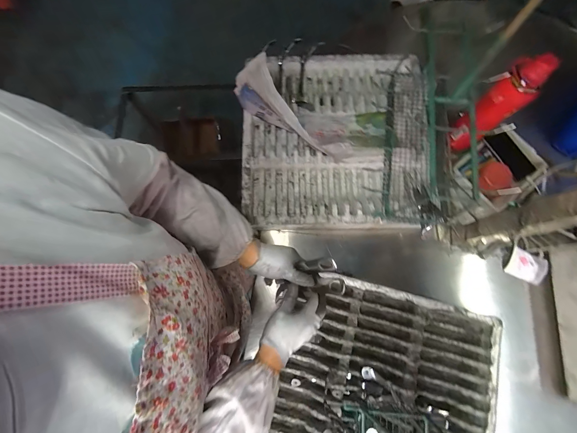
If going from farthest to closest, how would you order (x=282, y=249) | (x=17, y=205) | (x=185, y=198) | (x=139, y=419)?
(x=282, y=249)
(x=185, y=198)
(x=139, y=419)
(x=17, y=205)

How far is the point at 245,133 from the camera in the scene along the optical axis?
0.747 metres

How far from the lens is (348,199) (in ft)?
2.394

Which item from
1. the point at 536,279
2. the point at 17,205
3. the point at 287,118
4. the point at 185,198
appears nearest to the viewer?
the point at 17,205

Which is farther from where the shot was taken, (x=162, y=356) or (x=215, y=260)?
(x=215, y=260)

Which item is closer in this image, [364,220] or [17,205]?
[17,205]

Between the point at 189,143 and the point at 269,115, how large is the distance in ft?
2.519

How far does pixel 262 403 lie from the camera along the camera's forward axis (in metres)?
0.351

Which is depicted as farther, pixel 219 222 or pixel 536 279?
pixel 536 279

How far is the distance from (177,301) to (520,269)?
88.8cm

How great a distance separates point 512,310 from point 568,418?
0.279m

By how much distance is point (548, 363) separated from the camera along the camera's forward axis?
704 mm

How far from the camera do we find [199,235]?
0.418m

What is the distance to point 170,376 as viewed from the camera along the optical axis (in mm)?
222

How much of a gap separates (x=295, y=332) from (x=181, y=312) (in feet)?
0.706

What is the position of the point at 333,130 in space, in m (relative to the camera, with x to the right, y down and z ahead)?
(0.133, -0.256, 0.769)

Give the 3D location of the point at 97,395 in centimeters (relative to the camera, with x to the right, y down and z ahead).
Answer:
(-13.7, 12.9, 18.5)

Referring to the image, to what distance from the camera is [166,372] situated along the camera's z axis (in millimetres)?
219

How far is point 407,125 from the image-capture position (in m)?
0.827

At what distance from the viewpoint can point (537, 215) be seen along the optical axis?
1.611ft

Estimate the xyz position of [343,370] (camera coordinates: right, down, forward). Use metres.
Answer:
(0.129, 0.364, 0.609)

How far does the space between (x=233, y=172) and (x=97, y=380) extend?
31.48 inches

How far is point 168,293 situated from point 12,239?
11.3cm
